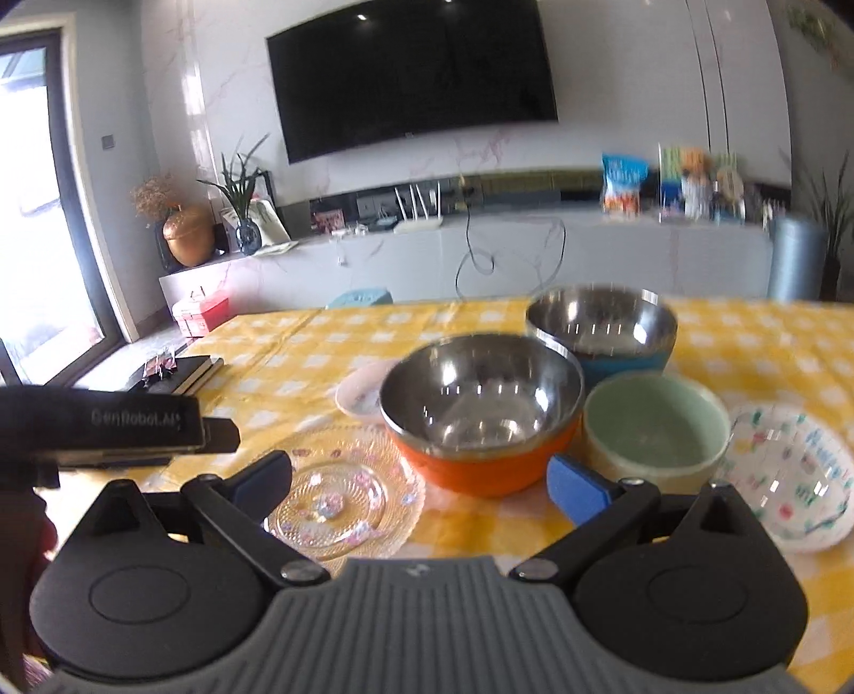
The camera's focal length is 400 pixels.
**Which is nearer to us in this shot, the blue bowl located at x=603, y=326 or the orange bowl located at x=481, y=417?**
orange bowl

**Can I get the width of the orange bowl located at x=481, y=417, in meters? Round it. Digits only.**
0.12

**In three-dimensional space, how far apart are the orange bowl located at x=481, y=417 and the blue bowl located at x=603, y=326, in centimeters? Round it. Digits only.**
15

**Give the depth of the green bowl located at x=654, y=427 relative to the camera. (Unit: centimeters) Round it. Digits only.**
24

